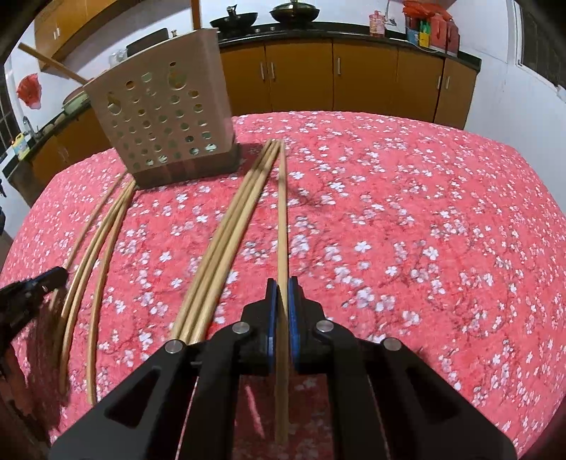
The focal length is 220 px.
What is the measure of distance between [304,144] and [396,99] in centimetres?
134.4

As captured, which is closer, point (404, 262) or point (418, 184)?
point (404, 262)

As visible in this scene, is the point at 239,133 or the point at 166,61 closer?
the point at 166,61

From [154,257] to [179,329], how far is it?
0.218ft

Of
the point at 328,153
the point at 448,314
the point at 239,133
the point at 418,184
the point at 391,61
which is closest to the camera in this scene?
the point at 448,314

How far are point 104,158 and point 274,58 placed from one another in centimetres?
106.6

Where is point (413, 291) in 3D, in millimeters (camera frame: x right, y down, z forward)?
(83, 39, 118)

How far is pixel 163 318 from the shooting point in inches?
4.70

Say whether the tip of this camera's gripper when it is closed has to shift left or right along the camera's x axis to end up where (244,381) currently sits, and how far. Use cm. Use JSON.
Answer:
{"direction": "left", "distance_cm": 2.2}

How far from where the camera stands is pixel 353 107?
117.0 centimetres

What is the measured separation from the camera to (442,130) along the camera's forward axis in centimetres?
26.6

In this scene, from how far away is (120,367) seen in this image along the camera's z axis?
9.4 cm

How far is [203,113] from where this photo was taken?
6.19 inches

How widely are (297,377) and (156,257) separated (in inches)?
5.19

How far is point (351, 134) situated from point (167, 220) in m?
0.23

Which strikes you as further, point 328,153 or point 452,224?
point 328,153

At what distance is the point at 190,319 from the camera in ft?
0.38

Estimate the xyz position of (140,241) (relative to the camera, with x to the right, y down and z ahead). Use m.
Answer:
(-0.124, 0.010, 0.161)

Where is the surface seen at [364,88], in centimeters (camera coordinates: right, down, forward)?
(49.6, -86.1, 105.9)

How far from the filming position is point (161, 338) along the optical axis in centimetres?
11.0

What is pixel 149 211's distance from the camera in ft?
0.61

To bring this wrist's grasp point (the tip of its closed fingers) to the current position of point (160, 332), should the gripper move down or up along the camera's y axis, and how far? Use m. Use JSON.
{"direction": "down", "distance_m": 0.029}

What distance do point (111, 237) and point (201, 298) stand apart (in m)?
0.12

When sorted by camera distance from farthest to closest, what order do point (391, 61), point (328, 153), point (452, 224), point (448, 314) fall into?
1. point (391, 61)
2. point (328, 153)
3. point (452, 224)
4. point (448, 314)

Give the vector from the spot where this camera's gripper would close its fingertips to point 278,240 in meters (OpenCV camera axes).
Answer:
(-0.004, -0.029, 0.020)

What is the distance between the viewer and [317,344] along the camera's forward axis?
0.07 m

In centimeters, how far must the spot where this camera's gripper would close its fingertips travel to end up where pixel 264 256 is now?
2.7
